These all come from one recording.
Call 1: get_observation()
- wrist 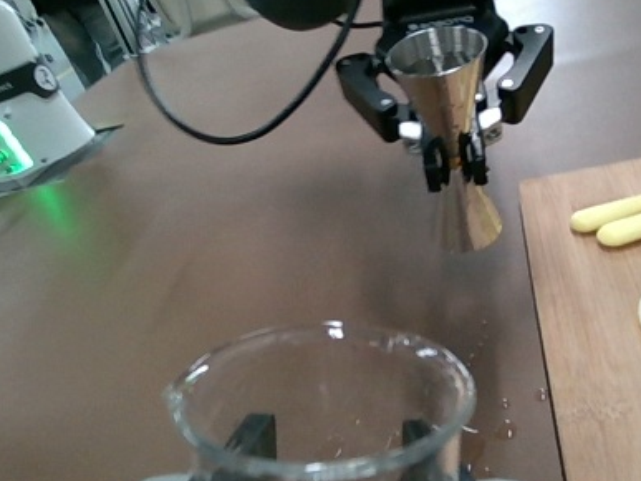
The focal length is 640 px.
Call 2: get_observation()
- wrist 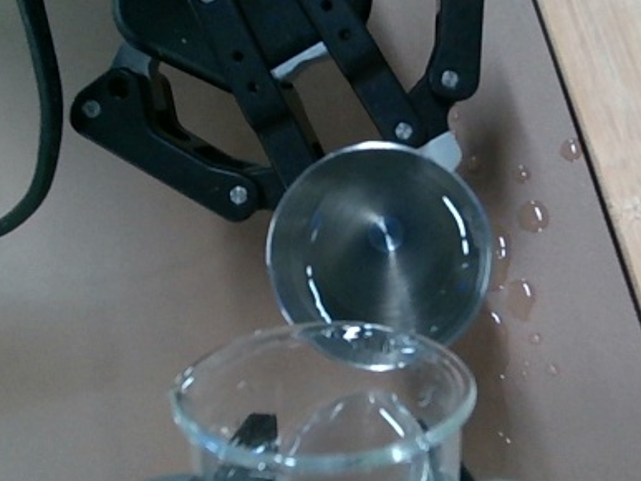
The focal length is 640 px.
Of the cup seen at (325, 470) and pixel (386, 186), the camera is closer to the cup seen at (325, 470).
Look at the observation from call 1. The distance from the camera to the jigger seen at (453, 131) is 30.7 cm.
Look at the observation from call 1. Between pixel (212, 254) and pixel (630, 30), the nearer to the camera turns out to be pixel (212, 254).
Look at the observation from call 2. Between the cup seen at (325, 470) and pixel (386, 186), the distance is 6.5 cm.
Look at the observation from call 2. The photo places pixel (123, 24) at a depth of 17.9 cm.
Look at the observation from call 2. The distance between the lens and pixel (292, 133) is 17.4 cm.
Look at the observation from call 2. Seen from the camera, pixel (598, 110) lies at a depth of 21.8 cm.
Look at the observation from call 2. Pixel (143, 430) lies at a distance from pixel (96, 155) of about 14.2 cm.
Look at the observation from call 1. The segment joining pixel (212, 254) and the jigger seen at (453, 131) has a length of 34.0 cm.
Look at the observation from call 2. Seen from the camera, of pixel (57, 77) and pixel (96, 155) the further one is pixel (96, 155).
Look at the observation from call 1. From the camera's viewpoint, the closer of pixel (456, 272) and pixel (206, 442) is pixel (206, 442).
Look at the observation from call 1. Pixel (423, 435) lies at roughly 13.8 cm from the camera.
